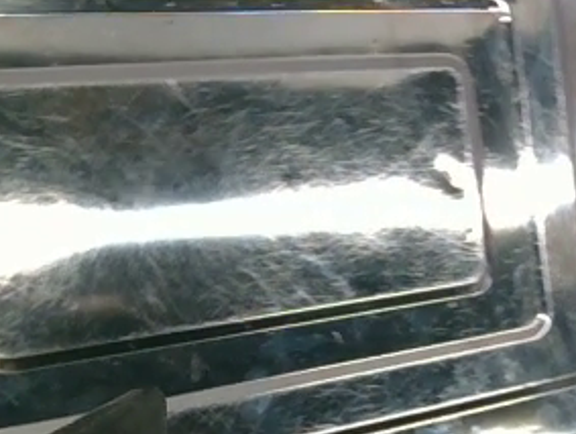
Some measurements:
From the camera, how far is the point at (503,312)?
Roughly 299 mm.
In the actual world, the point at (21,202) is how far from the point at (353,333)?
Best guess: 114 mm.
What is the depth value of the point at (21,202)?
Approximately 262 mm.
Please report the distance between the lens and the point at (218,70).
Close to 280 mm.
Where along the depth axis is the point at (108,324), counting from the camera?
I'd estimate 265 mm.
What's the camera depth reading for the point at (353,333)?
About 284 mm.
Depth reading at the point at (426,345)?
Approximately 290 mm.
